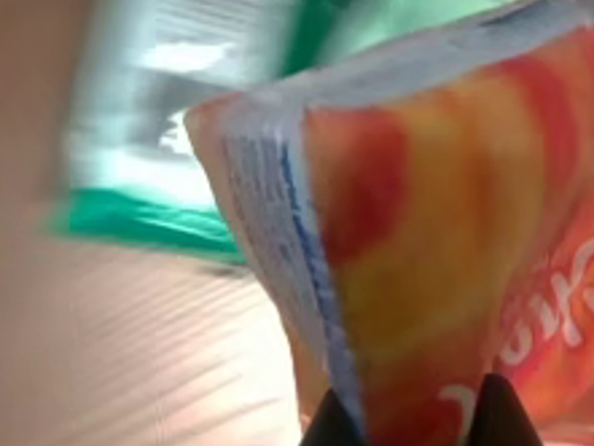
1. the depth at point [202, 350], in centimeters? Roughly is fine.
34
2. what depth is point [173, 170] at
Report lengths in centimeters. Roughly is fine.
29
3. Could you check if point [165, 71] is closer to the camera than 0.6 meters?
Yes.
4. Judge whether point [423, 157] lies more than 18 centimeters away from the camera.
No.
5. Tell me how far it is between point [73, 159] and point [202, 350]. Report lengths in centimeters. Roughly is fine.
9
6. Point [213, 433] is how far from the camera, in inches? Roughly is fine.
14
